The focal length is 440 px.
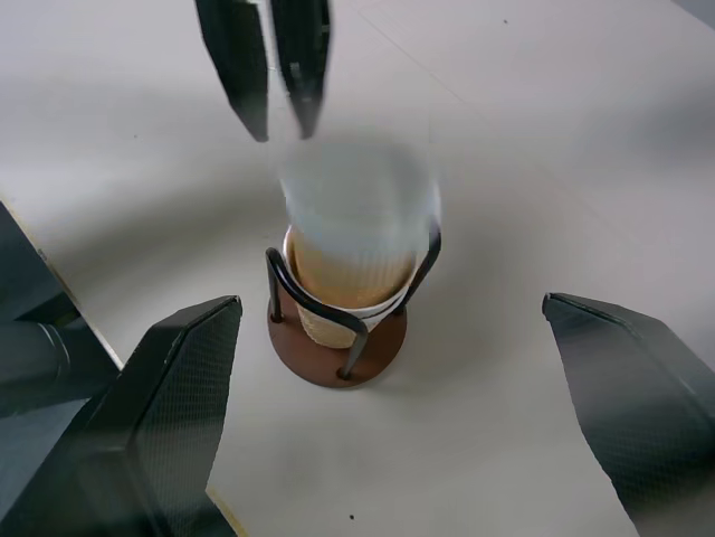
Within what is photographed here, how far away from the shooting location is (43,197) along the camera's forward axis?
349 mm

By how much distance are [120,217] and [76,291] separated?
0.217ft

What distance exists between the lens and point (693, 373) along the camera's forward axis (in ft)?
0.214

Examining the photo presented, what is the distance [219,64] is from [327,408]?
0.740 feet

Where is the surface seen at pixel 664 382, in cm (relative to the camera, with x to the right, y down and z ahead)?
(4.7, 1.7, 6.6)

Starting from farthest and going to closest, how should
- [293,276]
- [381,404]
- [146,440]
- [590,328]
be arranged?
[381,404] > [293,276] > [590,328] > [146,440]

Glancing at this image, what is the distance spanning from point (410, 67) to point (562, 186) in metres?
0.200

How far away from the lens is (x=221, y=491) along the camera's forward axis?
27.9 cm

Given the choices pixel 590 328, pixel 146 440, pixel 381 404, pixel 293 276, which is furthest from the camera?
pixel 381 404

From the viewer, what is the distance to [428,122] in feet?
1.426

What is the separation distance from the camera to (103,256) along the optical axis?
333 millimetres

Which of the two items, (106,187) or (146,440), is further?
(106,187)

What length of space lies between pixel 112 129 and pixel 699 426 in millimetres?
439

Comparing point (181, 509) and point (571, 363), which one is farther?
point (571, 363)

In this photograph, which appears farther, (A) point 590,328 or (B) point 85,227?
(B) point 85,227

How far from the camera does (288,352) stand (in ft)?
1.036

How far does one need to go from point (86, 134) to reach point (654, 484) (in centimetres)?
44.3

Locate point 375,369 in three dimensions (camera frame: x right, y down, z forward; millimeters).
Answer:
(18, 72, 314)

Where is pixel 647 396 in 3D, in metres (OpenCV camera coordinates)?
(0.047, 0.020, 0.069)

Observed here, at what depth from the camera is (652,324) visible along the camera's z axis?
0.248ft

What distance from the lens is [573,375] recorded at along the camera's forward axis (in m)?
0.089

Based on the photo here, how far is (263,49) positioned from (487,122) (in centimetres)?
33.8

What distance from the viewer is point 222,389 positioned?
0.297 ft
